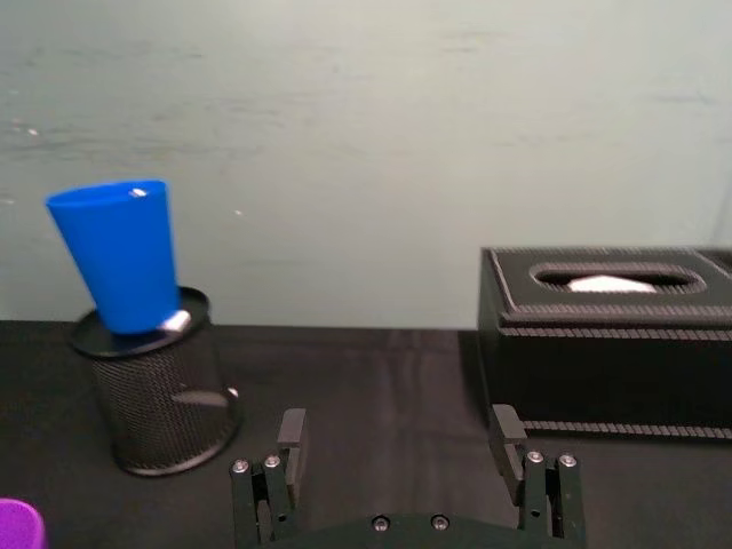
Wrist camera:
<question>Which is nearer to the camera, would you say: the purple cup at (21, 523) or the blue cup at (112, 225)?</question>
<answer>Between the purple cup at (21, 523) and the blue cup at (112, 225), the one more in the foreground is the purple cup.</answer>
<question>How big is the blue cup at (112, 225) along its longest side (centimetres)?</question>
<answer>The overall length of the blue cup at (112, 225) works out to 9.4 centimetres.</answer>
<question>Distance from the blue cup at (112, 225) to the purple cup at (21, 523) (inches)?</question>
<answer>The distance from the purple cup at (21, 523) to the blue cup at (112, 225) is 5.5 inches.</answer>
